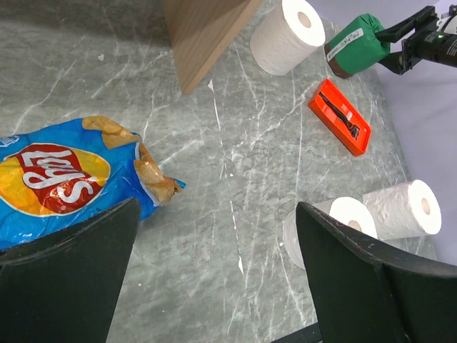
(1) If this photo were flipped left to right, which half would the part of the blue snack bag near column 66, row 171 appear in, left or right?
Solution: Right
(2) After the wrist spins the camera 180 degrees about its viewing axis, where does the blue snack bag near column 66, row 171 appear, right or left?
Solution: Right
